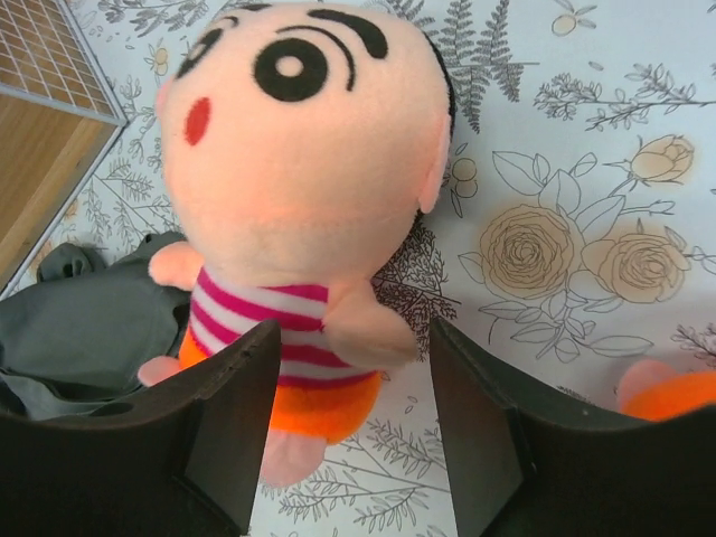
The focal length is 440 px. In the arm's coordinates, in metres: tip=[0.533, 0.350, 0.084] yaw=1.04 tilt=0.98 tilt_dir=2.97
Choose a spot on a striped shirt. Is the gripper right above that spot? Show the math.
Striped shirt: pixel (225, 312)
Going straight down, the gripper lands at: (354, 329)
Error right in the image ≈ -0.045 m
Error up in the image ≈ 0.005 m
Image right, in the arm's axes = (cos(yaw), sin(yaw)) = (cos(1.04), sin(1.04)) = (0.506, 0.862)
Image up, in the arm's axes = (-sin(yaw), cos(yaw)) = (-0.862, 0.506)
Move = error right × image right + error up × image up = -0.045 × (0.506, 0.862) + 0.005 × (-0.862, 0.506) = (-0.027, -0.036) m
New position = tip + move = (0.533, 0.350) + (-0.027, -0.036) = (0.506, 0.314) m
Length of the move = √((-0.027)² + (-0.036)²) = 0.045 m
Lined up (within 0.02 m)? 0.045 ≥ 0.02, so no
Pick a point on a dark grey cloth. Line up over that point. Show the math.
Dark grey cloth: pixel (81, 330)
Going straight down, the gripper lands at: (354, 329)
Error right in the image ≈ -0.220 m
Error up in the image ≈ -0.016 m
Image right, in the arm's axes = (cos(yaw), sin(yaw)) = (cos(1.04), sin(1.04)) = (0.506, 0.862)
Image up, in the arm's axes = (-sin(yaw), cos(yaw)) = (-0.862, 0.506)
Move = error right × image right + error up × image up = -0.220 × (0.506, 0.862) + (-0.016) × (-0.862, 0.506) = (-0.098, -0.198) m
New position = tip + move = (0.533, 0.350) + (-0.098, -0.198) = (0.435, 0.152) m
Length of the move = √((-0.098)² + (-0.198)²) = 0.221 m
Already lined up (within 0.02 m)? 0.221 ≥ 0.02, so no
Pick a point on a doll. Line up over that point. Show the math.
Doll: pixel (304, 114)
Going straight down, the gripper lands at: (354, 329)
Error right in the image ≈ 0.002 m
Error up in the image ≈ 0.062 m
Image right, in the arm's axes = (cos(yaw), sin(yaw)) = (cos(1.04), sin(1.04)) = (0.506, 0.862)
Image up, in the arm's axes = (-sin(yaw), cos(yaw)) = (-0.862, 0.506)
Move = error right × image right + error up × image up = 0.002 × (0.506, 0.862) + 0.062 × (-0.862, 0.506) = (-0.052, 0.033) m
New position = tip + move = (0.533, 0.350) + (-0.052, 0.033) = (0.481, 0.383) m
Length of the move = √((-0.052)² + 0.033²) = 0.062 m
Already lined up (within 0.02 m)? 0.062 ≥ 0.02, so no
